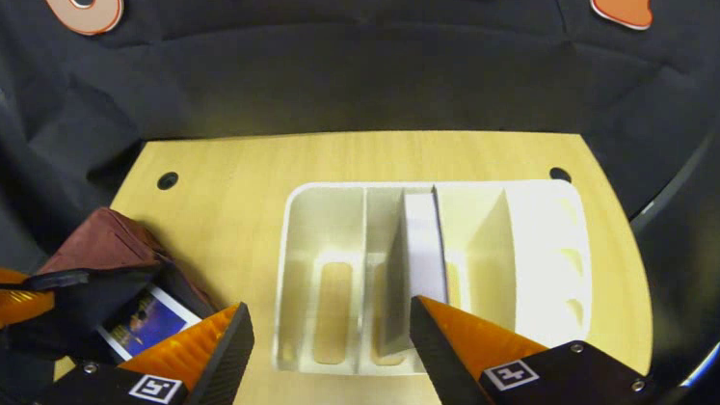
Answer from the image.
Prompt: Is the blue-covered book at (146,320) further away from the camera than the white bookshelf at (546,250)? Answer yes or no.
Response: yes

Prompt: Is the schoolbag at (107,244) at less than 20 centimeters from the camera? Answer yes or no.
Response: no

Prompt: Is pixel (478,320) nearer to the point the photo was taken from than pixel (352,196)? Answer yes or no.
Response: yes

Prompt: In this picture, how far from the camera is pixel (136,20) (cm)?
Response: Depth: 30.5 centimeters.

Prompt: Going by depth from the camera, is pixel (237,25) the nearer one relative to pixel (93,183)? Answer yes or no.
Response: yes

Prompt: Could you tell me how far apart the blue-covered book at (146,320) and pixel (381,400) really are (cm)?
Response: That's roughly 36.2 centimeters.

